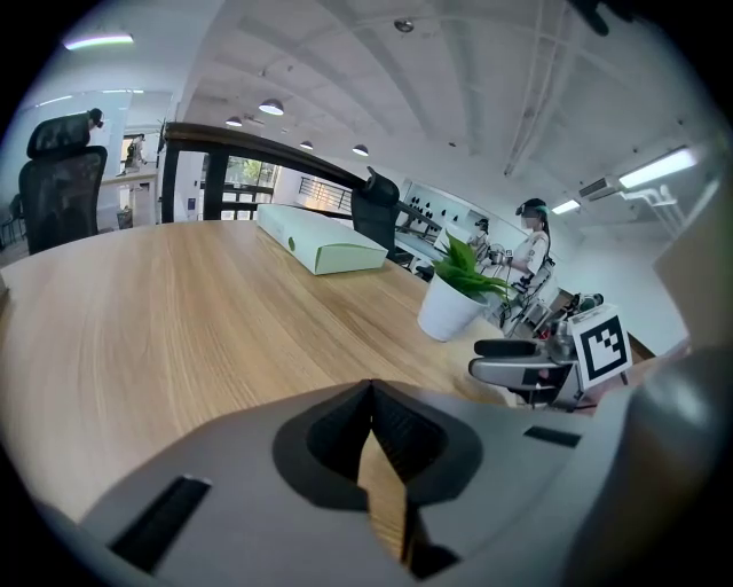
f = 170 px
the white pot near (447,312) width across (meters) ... 0.085
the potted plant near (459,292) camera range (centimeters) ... 23.5
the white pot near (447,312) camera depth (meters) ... 0.255
